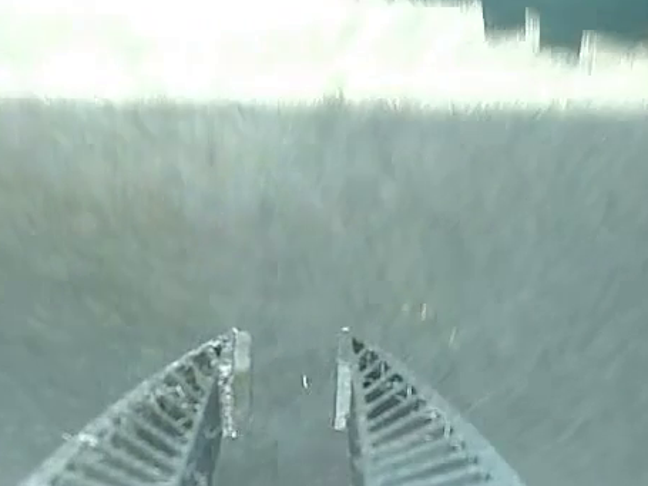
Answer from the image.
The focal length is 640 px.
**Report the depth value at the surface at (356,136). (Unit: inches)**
It's about 7.4 inches away.

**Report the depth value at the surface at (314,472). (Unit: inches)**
It's about 7.3 inches away.

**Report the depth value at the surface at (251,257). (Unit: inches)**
It's about 7.2 inches away.

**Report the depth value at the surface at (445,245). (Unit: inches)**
It's about 7.6 inches away.

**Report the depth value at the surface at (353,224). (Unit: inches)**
It's about 7.4 inches away.

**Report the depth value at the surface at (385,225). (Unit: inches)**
It's about 7.5 inches away.

